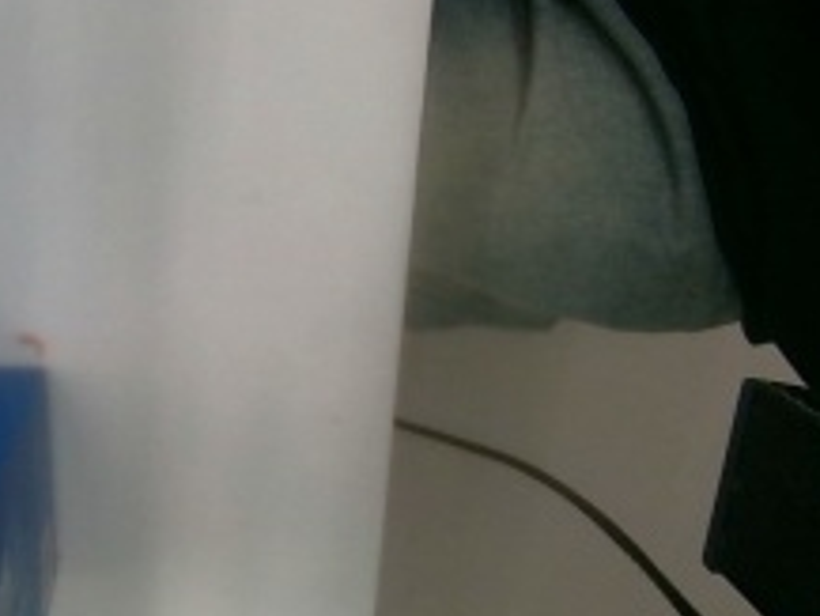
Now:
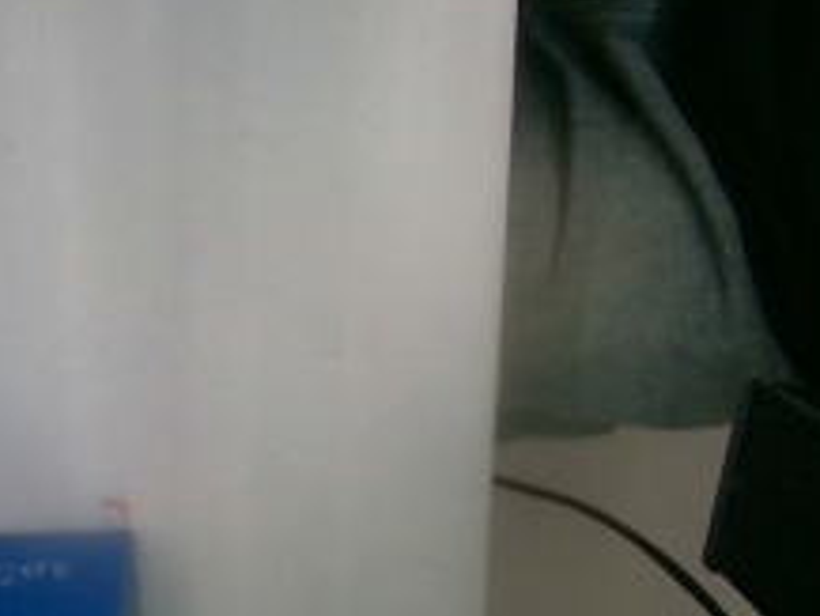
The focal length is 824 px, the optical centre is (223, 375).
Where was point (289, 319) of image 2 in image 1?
[209, 163]
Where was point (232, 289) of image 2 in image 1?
[154, 127]
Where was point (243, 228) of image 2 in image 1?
[168, 66]
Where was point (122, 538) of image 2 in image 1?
[36, 375]
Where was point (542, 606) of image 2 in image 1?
[481, 558]
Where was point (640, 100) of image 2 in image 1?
out of view
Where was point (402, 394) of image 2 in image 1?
[317, 249]
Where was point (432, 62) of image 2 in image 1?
out of view
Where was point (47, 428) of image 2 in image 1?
out of view
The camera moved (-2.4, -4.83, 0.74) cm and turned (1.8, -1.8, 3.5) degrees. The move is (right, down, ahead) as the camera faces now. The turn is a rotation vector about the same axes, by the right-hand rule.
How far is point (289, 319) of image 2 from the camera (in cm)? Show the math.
Match in image 1: (209, 163)
Lens distortion: small
Without the rotation = (209, 163) rotated by (-1.8, 1.8, -3.5) degrees = (223, 191)
Shift in y = 191 - 319 = -128 px
Pixels from centre = 191 - 375 = -184 px
Depth = (focal length × move down - pixels from centre × move ahead) / shift = (824 × (-4.83) - (-184) × 0.74) / (-128) = (-3979.92 - (-136.16)) / (-128) = -3843.76 / (-128) = 30.0 cm
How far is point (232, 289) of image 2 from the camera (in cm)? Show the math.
Match in image 1: (154, 127)
Lens distortion: small
Without the rotation = (154, 127) rotated by (-1.8, 1.8, -3.5) degrees = (166, 159)
Shift in y = 159 - 289 = -130 px
Pixels from centre = 159 - 375 = -216 px
Depth = (focal length × move down - pixels from centre × move ahead) / shift = (824 × (-4.83) - (-216) × 0.74) / (-130) = (-3979.92 - (-159.84)) / (-130) = -3820.08 / (-130) = 29.4 cm
